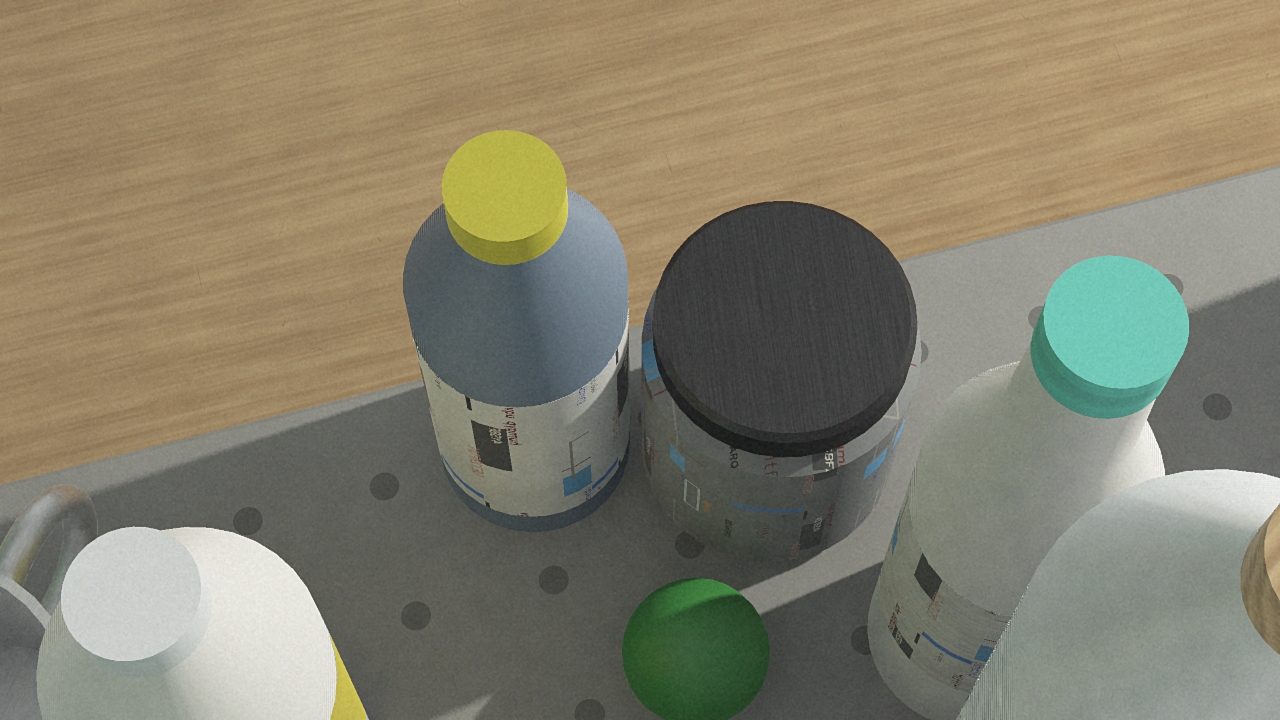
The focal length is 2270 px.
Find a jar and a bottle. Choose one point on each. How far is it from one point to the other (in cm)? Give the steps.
Jar: at (776, 379), depth ~ 60.3 cm
Bottle: at (522, 336), depth ~ 57.1 cm
Offset in the image plane ~ 6.7 cm
Depth offset = 60.3 - 57.1 = 3.2 cm
Total distance = sqrt(offset in the image plane**2 + depth offset**2) = sqrt(6.7**2 + 3.2**2) = 7.4 cm
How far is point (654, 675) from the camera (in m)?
0.64
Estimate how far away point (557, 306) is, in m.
0.57
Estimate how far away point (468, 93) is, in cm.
163.8
